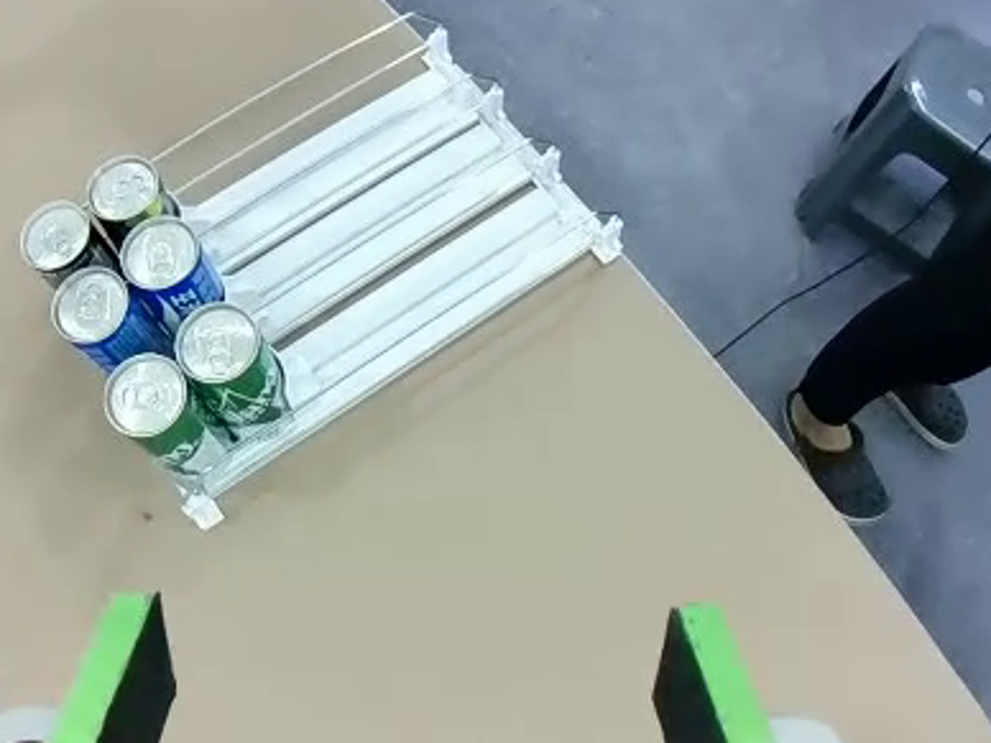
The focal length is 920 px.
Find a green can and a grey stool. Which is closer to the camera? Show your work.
Green can: pixel (223, 348), depth ≈ 53.9 cm
Grey stool: pixel (930, 111), depth ≈ 127.5 cm
Comparison: 53.9 < 127.5
Closer: green can
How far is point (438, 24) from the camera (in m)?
1.850
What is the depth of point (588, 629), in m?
0.607
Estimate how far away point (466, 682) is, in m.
0.600
